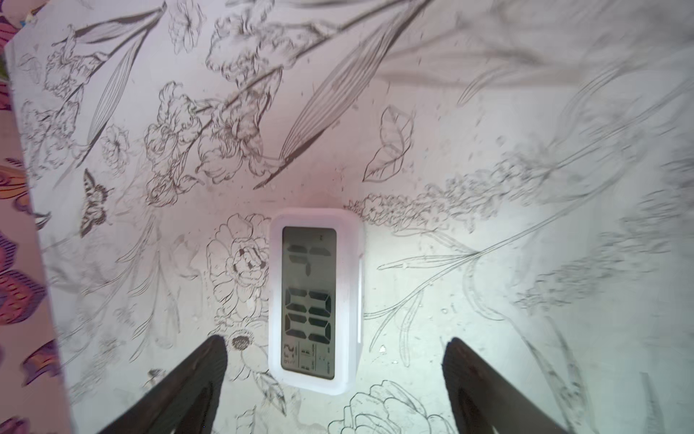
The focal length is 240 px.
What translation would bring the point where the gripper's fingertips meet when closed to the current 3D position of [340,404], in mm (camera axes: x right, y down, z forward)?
(6, 122, 139)

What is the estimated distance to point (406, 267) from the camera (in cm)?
21.6

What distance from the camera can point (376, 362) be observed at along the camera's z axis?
0.224 m

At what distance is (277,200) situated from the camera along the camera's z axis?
0.832 feet

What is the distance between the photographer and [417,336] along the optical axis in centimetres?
21.4

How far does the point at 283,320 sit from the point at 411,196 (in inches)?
5.77

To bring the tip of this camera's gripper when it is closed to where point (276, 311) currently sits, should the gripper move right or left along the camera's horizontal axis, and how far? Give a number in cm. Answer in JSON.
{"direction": "left", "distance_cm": 4.8}

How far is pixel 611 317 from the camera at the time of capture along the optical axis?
174 mm

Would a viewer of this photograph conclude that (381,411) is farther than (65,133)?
No

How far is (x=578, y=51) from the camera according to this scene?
0.178 meters

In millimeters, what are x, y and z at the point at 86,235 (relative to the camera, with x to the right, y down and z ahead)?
(-352, 30, 344)

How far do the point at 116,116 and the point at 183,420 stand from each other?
40.1 cm

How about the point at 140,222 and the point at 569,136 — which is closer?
the point at 569,136

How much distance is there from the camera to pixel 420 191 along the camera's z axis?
0.696 ft

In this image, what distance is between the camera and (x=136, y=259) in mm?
315

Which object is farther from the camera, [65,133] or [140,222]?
[65,133]

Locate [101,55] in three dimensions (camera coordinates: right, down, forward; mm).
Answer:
(-320, -203, 332)

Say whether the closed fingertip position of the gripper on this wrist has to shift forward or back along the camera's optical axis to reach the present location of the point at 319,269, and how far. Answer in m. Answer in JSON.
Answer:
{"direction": "forward", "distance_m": 0.096}

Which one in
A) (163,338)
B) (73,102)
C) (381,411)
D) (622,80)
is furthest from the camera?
(73,102)

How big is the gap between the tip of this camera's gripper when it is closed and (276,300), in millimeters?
117

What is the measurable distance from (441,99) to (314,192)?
0.137 meters

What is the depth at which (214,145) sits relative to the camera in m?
0.277

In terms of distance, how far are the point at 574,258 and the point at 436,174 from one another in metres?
0.114

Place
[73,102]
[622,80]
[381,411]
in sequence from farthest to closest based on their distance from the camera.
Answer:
1. [73,102]
2. [381,411]
3. [622,80]

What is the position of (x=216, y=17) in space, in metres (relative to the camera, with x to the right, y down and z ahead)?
(-0.133, -0.208, 0.275)

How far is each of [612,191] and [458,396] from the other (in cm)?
19.2

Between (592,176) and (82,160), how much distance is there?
572 mm
